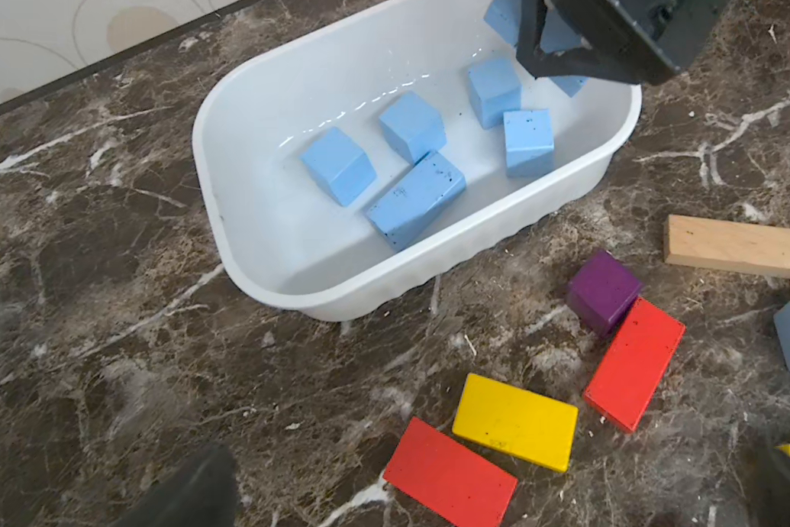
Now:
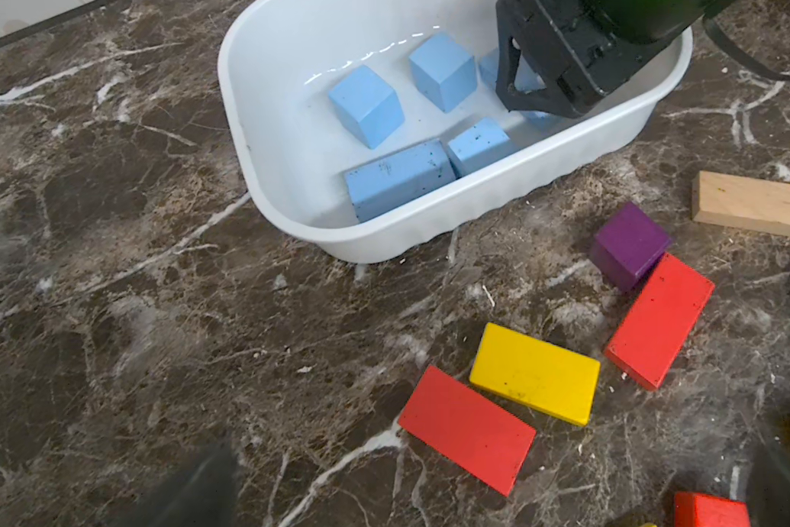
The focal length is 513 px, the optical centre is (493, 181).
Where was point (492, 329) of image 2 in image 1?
[473, 379]
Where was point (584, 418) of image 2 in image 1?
[564, 464]
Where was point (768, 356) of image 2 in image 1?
[740, 394]
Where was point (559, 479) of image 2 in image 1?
[542, 526]
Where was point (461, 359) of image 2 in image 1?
[444, 409]
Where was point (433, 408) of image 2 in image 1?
[418, 460]
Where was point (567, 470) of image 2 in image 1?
[549, 517]
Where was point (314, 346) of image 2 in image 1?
[302, 402]
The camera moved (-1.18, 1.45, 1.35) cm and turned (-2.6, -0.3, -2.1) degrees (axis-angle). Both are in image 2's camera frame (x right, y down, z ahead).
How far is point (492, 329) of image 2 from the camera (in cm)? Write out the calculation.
Match in image 1: (473, 379)
Lens distortion: small, but non-square pixels can throw off triangulation
Estimated depth ~ 26.1 cm
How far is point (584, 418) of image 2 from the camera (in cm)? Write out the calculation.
Match in image 1: (564, 464)
Lens distortion: small, but non-square pixels can throw off triangulation
Estimated depth ~ 24.2 cm
